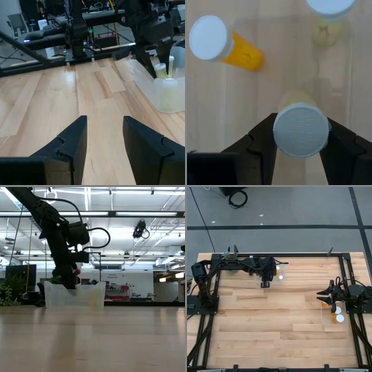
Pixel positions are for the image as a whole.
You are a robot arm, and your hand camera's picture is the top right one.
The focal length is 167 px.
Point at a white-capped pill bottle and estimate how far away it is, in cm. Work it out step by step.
Location: (300, 128)
Endpoints: (276, 116), (328, 134)
Size in the image = √((328 - 276)² + (134 - 116)²) = 55 px
Physical size ≈ 2.5 cm
Distance from the camera = focal length × physical size / size in the image = 167 × 2.5 / 55 = 7.6 cm
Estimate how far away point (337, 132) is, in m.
0.078
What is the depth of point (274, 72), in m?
0.167
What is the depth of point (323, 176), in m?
0.156
